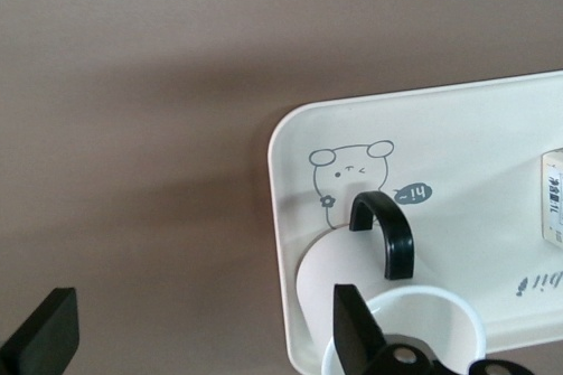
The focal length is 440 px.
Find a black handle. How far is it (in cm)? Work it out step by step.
Location: (369, 204)
Opposite edges: (357, 195), (412, 271)
Apparent span = √((412 − 357)² + (271 − 195)²) = 94 px
Actual span ≈ 5.4 cm
Distance from the camera = focal length × actual span ÷ apparent span = 440 × 5.4 ÷ 94 = 25.3 cm
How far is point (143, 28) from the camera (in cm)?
26.4
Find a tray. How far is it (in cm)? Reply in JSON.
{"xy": [453, 151], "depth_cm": 30.4}
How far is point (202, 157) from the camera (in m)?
0.288
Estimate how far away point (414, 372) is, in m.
0.098
